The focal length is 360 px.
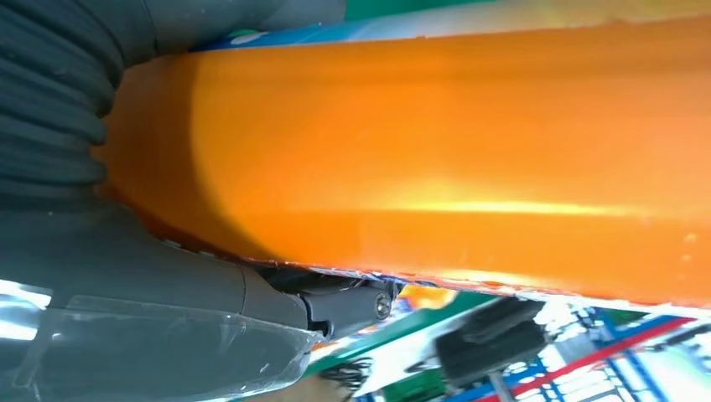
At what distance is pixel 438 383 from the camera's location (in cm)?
228.1

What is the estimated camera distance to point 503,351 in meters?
0.826
